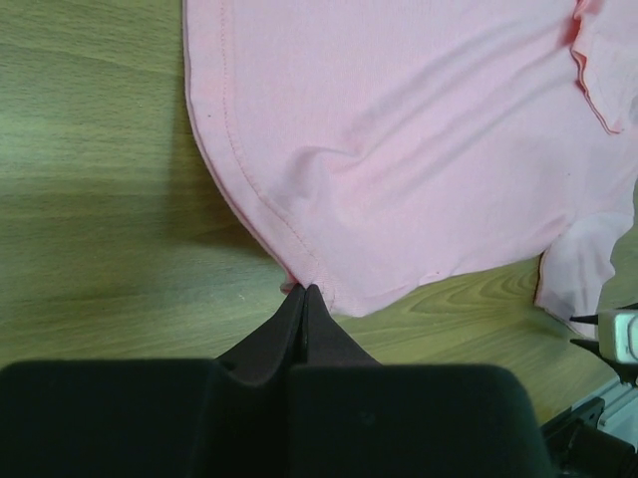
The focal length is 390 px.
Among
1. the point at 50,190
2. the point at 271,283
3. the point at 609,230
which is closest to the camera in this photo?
the point at 50,190

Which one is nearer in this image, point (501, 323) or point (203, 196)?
point (203, 196)

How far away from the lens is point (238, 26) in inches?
7.76

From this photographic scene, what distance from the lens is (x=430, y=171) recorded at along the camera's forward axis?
0.294m

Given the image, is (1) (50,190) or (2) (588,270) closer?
(1) (50,190)

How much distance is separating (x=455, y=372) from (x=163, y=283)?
7.23 inches

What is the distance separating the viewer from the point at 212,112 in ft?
0.636

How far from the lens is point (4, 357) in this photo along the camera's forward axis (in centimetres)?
16.0

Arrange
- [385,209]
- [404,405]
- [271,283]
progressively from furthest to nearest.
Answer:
[385,209] > [271,283] > [404,405]

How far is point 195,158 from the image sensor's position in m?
0.194

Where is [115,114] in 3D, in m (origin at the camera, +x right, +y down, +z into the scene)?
(-0.092, -0.058, 0.172)

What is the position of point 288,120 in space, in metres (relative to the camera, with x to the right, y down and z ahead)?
(-0.019, -0.070, 0.221)

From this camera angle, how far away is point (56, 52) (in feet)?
0.514

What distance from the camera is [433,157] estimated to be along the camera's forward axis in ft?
0.961

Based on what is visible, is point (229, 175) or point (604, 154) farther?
point (604, 154)

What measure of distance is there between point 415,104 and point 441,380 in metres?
0.274

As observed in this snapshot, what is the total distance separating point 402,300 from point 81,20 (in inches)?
9.88

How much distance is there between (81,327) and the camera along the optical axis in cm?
17.4

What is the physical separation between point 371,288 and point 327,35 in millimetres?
159

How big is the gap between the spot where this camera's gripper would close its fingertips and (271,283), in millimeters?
83

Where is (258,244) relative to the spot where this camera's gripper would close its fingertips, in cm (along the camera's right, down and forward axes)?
(-3.0, -1.6, 7.1)

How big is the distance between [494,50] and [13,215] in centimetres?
35.0

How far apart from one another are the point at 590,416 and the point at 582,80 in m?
0.465

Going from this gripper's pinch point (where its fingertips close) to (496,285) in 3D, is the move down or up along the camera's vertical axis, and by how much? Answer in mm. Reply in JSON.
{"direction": "down", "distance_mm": 23}

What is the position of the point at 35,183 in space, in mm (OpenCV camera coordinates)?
(-118, -25, 158)

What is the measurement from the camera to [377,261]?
10.52 inches

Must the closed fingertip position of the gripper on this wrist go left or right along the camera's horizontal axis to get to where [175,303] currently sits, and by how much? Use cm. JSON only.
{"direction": "left", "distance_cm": 6.8}
